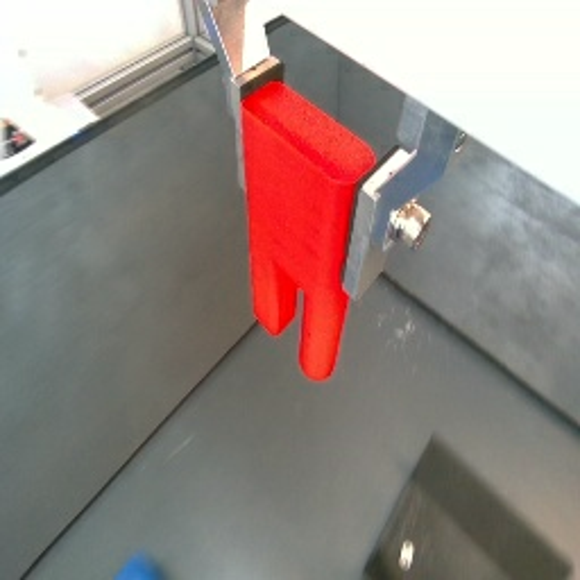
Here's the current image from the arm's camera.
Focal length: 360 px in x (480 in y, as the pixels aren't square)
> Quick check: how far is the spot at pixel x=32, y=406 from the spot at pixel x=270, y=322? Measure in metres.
The distance is about 0.240 m.
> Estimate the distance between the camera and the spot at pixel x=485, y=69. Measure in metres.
The spot at pixel x=485, y=69 sits about 0.066 m away.
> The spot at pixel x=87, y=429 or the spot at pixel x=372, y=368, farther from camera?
The spot at pixel x=372, y=368 is more distant.
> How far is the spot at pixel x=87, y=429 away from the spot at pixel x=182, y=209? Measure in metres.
Somewhere around 0.183 m.
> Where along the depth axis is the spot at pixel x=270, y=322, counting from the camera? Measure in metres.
Roughly 0.197 m from the viewpoint.
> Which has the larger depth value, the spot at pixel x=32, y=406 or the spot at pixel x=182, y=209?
I'd go with the spot at pixel x=182, y=209.
